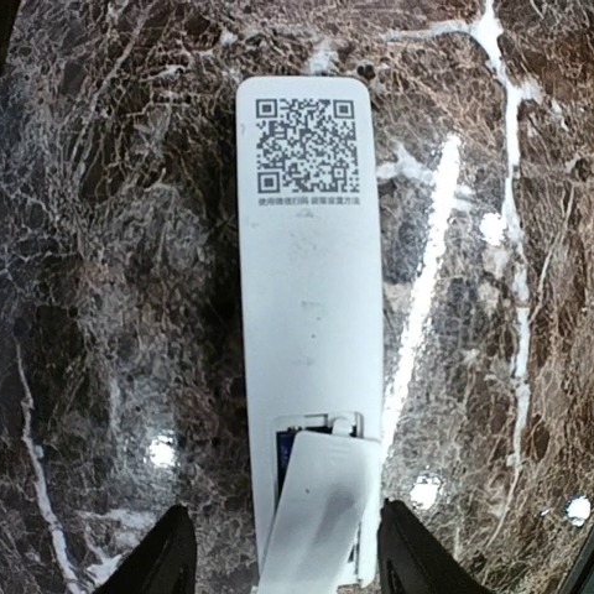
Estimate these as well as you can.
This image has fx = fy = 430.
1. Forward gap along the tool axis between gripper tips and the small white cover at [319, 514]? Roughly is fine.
1 cm
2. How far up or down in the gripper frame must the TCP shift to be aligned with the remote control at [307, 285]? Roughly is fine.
up by 5 cm
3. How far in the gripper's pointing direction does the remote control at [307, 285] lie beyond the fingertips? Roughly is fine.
3 cm
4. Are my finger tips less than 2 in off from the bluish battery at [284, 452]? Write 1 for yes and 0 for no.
1
